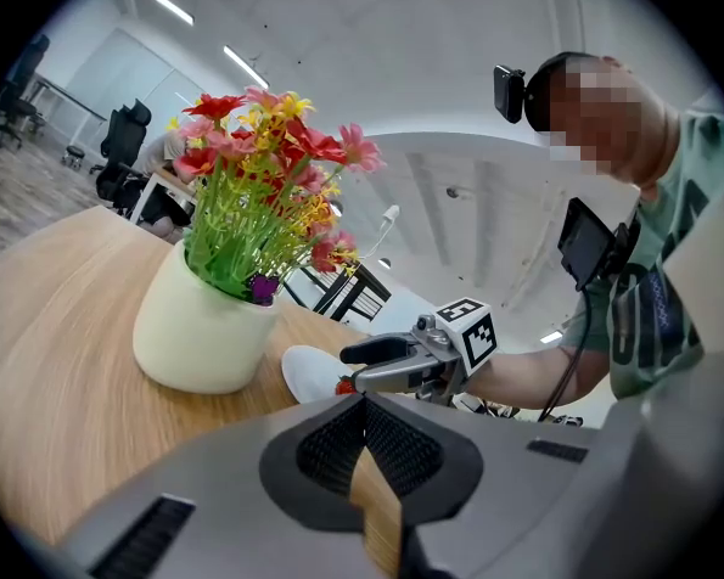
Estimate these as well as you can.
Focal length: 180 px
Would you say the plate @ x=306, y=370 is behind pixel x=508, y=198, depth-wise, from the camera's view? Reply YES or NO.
NO.
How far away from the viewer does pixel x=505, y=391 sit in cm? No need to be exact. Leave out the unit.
22
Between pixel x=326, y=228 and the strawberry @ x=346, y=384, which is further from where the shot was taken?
strawberry @ x=346, y=384
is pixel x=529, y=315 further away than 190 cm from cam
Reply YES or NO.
YES.
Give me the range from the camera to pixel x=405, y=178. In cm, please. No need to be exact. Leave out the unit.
398
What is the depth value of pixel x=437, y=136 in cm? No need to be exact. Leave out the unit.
111
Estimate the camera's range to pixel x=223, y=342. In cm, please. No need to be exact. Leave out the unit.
9
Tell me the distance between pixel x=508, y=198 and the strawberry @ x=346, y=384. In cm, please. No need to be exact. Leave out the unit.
374
